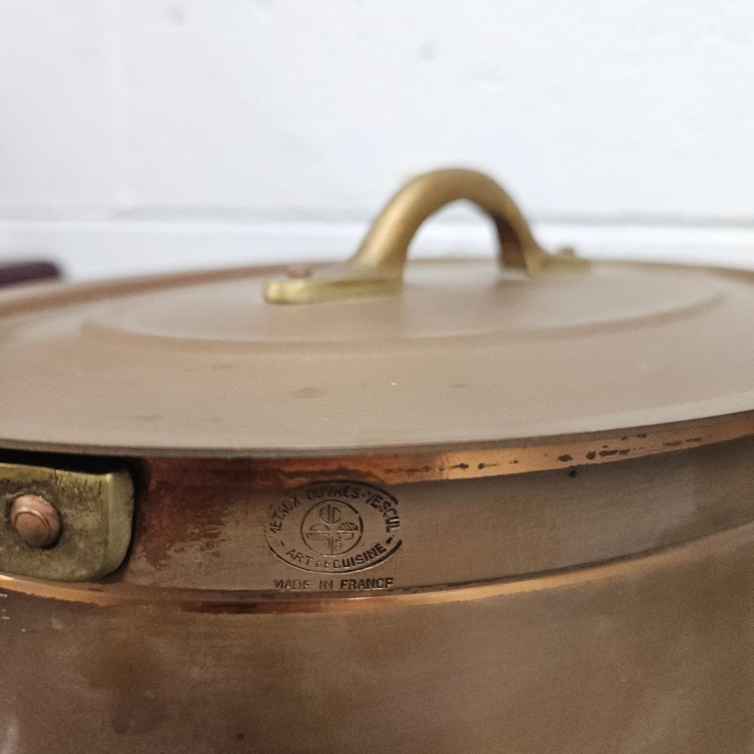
Quick one: depth of the copper rivet @ <35, 520>, in cm?
=> 18.2cm.
